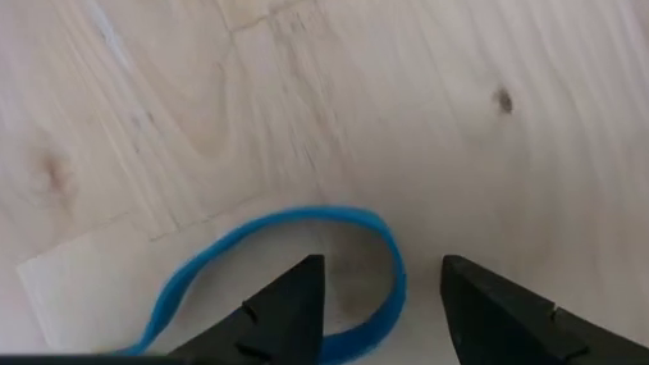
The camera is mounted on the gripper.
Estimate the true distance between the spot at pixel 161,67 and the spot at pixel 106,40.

The spot at pixel 161,67 and the spot at pixel 106,40 are 1.8 centimeters apart.

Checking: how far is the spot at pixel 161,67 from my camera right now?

Relative to the camera, the spot at pixel 161,67 sits at a depth of 11.6 centimeters.

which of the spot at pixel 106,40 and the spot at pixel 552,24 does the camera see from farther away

Of the spot at pixel 106,40 and the spot at pixel 552,24, the one farther from the camera is the spot at pixel 106,40.

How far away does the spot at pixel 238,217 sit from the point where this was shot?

The scene depth at the spot at pixel 238,217 is 11.3 centimeters.

